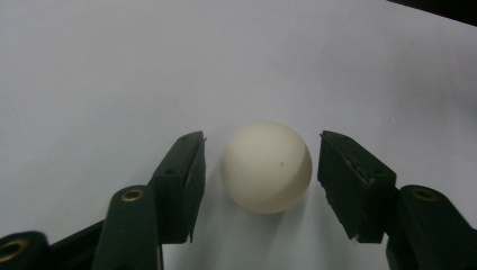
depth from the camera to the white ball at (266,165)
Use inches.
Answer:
3 inches
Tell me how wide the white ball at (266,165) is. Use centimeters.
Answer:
3 centimeters
